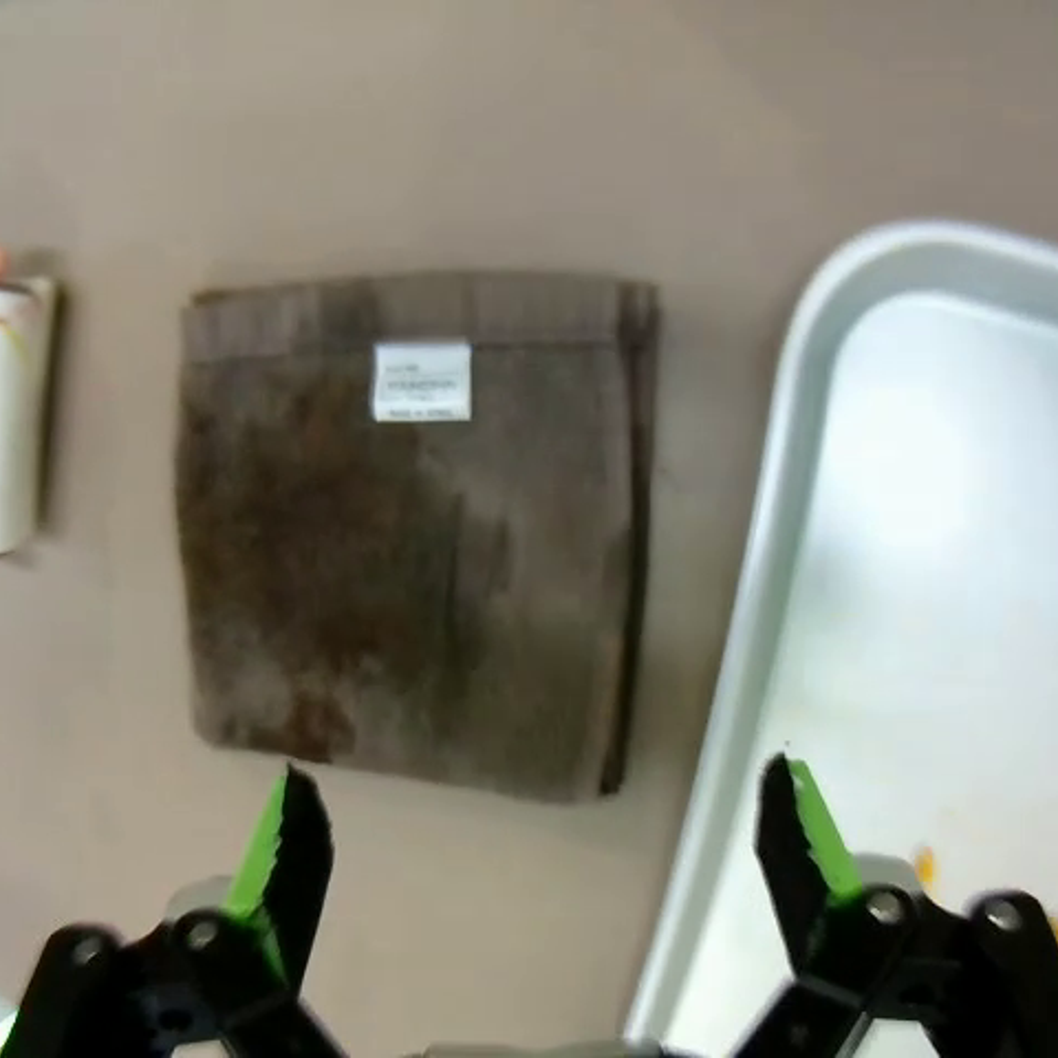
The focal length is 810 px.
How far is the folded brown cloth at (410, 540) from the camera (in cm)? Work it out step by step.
True size ≈ 16.3 cm
Endpoints: (400, 775), (422, 273)
Apparent size = √((422 - 400)² + (775 - 273)²) = 502 px
Distance = focal length · true size / apparent size = 810 · 16.3 / 502 = 26.3 cm
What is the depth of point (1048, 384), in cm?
20.1
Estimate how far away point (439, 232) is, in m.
0.247
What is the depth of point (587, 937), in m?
0.266
